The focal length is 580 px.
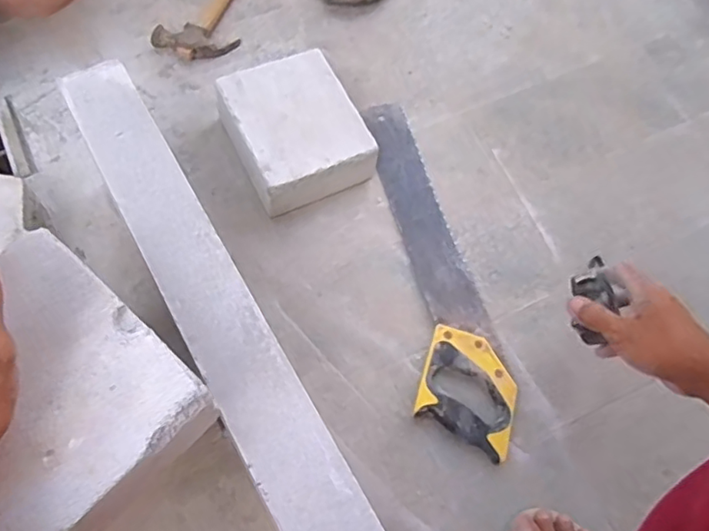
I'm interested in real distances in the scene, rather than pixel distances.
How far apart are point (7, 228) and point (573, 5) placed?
0.909m

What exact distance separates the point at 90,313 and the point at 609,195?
730 mm

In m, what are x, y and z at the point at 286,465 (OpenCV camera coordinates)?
(-0.057, 0.166, 0.463)

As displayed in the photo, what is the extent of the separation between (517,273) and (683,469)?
0.296 meters

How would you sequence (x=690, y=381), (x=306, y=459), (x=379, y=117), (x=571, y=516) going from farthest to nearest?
(x=379, y=117)
(x=571, y=516)
(x=690, y=381)
(x=306, y=459)

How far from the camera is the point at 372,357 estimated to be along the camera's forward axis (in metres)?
0.718

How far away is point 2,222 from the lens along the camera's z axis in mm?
655

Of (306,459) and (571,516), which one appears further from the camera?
(571,516)

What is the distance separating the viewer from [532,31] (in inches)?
38.89

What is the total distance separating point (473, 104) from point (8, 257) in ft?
2.300

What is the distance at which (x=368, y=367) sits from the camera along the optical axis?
712 millimetres

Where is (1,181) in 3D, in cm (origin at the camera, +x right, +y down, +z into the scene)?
(-43.7, -10.3, 68.4)

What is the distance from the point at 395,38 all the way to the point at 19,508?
85.0cm

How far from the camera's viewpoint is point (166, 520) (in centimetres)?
59.7

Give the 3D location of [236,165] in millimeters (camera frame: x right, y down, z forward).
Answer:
(-170, -139, 828)

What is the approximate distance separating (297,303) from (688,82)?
2.305ft

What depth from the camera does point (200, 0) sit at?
954mm

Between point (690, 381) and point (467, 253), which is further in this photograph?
point (467, 253)

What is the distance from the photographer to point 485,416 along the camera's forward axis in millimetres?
685

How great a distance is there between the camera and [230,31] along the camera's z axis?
0.942 m

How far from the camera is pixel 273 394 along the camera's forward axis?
49.1 cm

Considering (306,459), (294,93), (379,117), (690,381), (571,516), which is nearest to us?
(306,459)

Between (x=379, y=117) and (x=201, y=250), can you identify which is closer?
(x=201, y=250)
